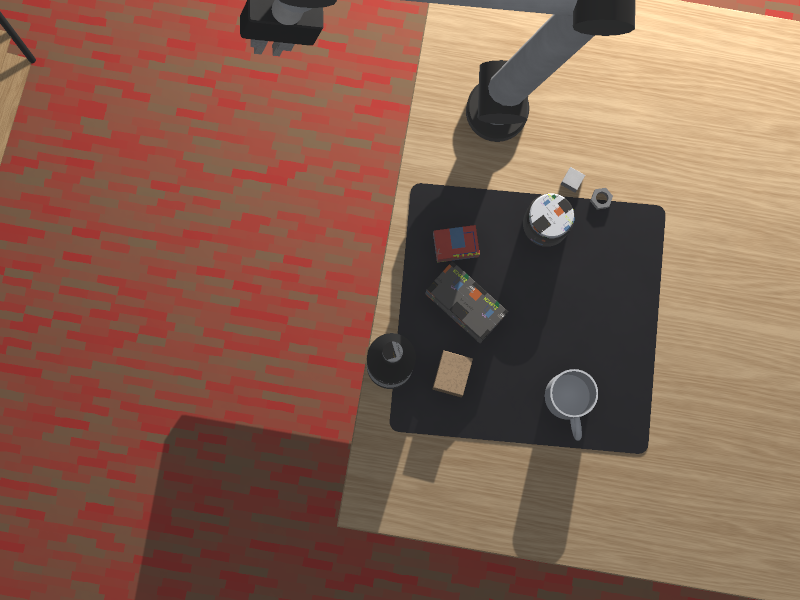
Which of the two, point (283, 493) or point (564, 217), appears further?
point (283, 493)

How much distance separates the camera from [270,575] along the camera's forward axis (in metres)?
3.616

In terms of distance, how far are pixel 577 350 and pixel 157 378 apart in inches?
40.81

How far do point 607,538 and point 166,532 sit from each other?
3.454ft

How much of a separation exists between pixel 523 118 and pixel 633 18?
59.3 centimetres

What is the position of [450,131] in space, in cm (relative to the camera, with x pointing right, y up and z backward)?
(8.5, 28.3, -302.3)

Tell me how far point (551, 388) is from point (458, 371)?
6.07 inches

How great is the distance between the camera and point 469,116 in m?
2.993

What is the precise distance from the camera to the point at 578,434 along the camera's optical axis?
2897 millimetres

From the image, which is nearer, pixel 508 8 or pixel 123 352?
pixel 508 8

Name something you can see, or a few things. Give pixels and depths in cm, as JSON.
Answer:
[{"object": "nut", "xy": [606, 194], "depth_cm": 300.3}, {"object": "bottle", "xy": [390, 360], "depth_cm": 267.5}]

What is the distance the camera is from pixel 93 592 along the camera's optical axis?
360.5cm

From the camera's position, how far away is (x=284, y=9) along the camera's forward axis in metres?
2.511

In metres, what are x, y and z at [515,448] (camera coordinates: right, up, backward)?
(0.191, -0.245, -2.968)

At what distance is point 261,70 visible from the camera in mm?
3728

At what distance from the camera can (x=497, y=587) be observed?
3.623m

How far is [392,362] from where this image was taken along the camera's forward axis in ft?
8.857

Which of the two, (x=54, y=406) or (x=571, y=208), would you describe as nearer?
(x=571, y=208)
